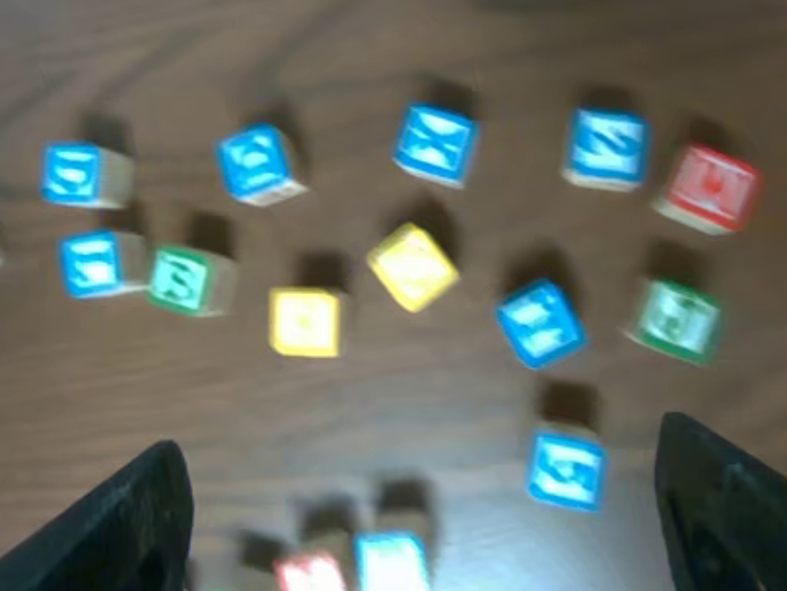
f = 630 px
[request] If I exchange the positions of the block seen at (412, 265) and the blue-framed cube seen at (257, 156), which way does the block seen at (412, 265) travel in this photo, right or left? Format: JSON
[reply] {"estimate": "left"}
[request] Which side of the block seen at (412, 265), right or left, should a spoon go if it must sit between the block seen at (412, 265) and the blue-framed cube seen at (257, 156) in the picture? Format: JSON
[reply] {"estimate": "left"}
